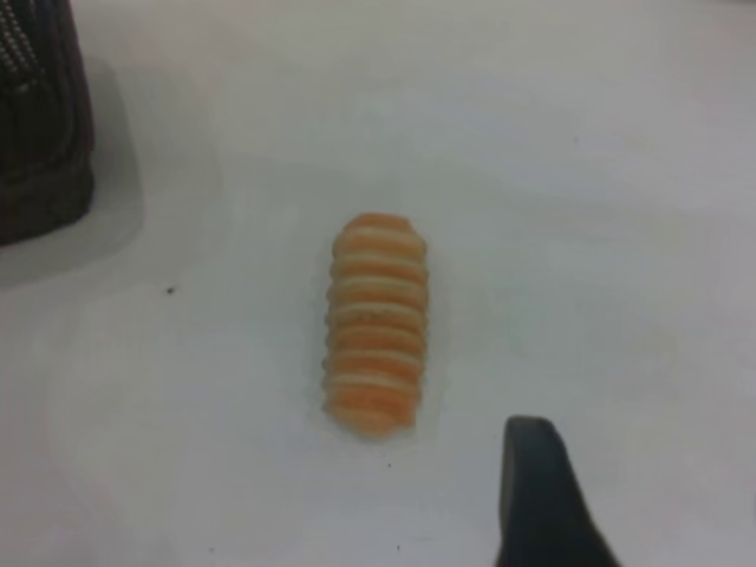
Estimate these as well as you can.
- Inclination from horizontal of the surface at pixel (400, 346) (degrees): 22°
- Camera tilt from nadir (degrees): 28°
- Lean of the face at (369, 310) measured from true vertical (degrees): 88°
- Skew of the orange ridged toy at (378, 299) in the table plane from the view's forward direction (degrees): 4°
